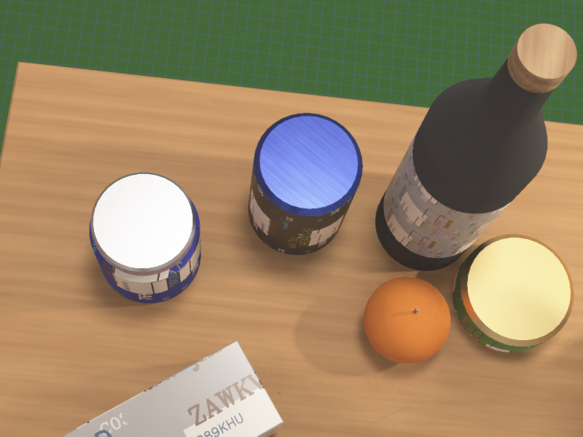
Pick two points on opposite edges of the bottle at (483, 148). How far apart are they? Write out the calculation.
Physical span ≈ 7.5 cm
Opposite edges: (433, 102), (525, 187)
Span in the image = √((525 - 433)² + (187 - 102)²) = 125 px
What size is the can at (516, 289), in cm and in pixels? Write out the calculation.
Physical span ≈ 8.8 cm
Opposite edges: (471, 336), (554, 252)
Span in the image = √((554 - 471)² + (336 - 252)²) = 118 px
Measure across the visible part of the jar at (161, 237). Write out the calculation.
Physical span ≈ 7.4 cm
Opposite edges: (90, 239), (200, 236)
Span in the image = √((200 - 90)² + (239 - 236)²) = 110 px
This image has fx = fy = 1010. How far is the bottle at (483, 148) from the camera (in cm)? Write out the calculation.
Depth = focal length · physical span / span in the image = 1010 · 7.5 / 125 = 60.6 cm
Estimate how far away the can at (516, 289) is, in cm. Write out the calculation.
Depth = focal length · physical span / span in the image = 1010 · 8.8 / 118 = 75.3 cm
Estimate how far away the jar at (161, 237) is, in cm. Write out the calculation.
Depth = focal length · physical span / span in the image = 1010 · 7.4 / 110 = 67.9 cm
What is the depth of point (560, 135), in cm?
81.5
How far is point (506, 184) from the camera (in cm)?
59.0
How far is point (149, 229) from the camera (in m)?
0.668
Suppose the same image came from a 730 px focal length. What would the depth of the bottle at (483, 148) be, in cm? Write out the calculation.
Depth = focal length · physical span / span in the image = 730 · 7.5 / 125 = 43.8 cm
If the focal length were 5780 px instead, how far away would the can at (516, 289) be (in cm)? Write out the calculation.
Depth = focal length · physical span / span in the image = 5780 · 8.8 / 118 = 431.1 cm
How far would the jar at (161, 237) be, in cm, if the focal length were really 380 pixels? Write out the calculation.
Depth = focal length · physical span / span in the image = 380 · 7.4 / 110 = 25.6 cm
